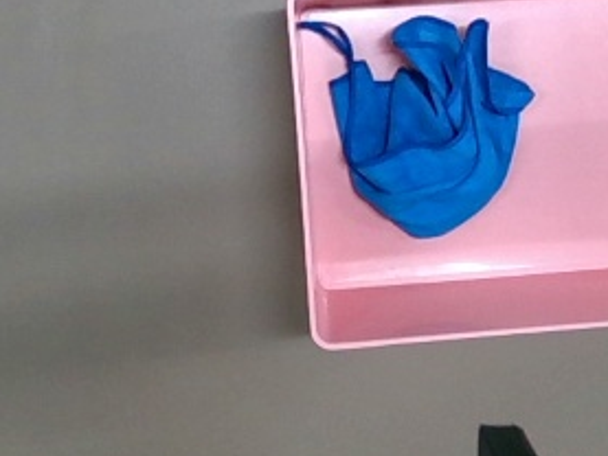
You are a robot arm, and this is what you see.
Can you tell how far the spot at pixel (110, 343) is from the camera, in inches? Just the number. 26.5
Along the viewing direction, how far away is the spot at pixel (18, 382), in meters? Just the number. 0.678
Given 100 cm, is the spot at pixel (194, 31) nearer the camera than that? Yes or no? yes
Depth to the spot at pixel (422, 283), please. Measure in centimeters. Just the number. 67.1
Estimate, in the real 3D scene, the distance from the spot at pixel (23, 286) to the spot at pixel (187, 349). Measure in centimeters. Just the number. 13.7
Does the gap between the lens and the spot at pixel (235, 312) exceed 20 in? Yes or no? yes
